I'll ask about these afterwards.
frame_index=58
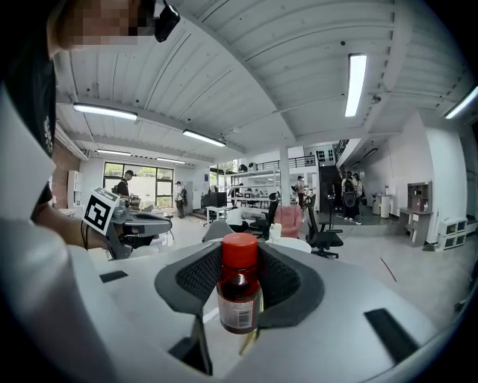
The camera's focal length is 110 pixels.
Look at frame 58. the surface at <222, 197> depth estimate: 3.59m
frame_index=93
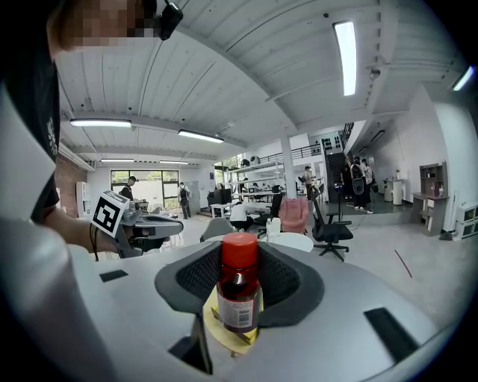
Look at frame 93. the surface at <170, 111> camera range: 1.87m
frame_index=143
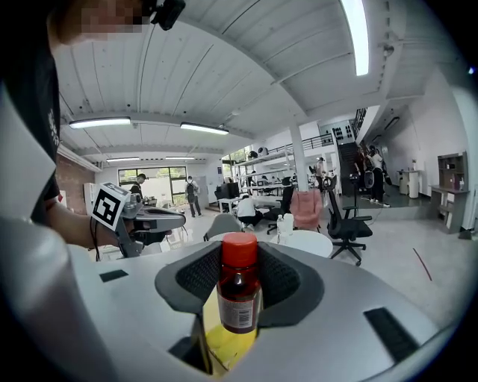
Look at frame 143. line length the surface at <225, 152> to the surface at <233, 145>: 0.51m
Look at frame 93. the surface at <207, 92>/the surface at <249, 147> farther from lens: the surface at <249, 147>
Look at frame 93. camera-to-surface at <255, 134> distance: 3.48m
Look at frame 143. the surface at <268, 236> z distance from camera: 2.23m
